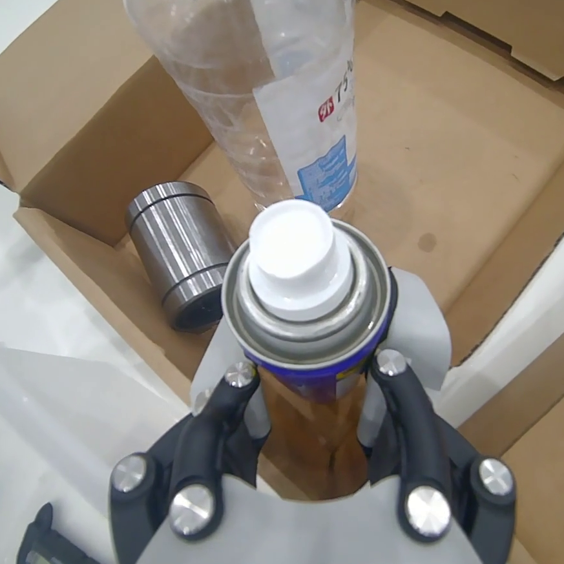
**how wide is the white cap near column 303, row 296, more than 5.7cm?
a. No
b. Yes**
a

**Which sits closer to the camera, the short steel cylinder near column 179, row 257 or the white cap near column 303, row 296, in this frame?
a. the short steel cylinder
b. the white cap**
b

